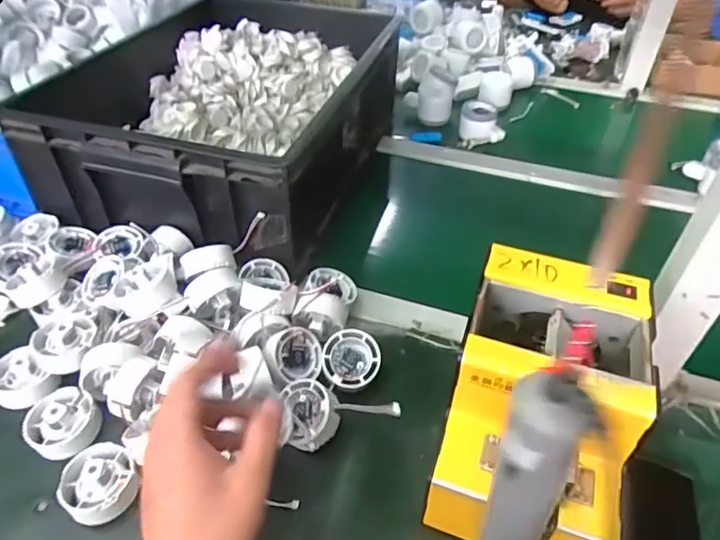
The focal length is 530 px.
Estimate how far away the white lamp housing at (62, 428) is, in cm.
45.1
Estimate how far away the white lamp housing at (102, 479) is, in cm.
41.8
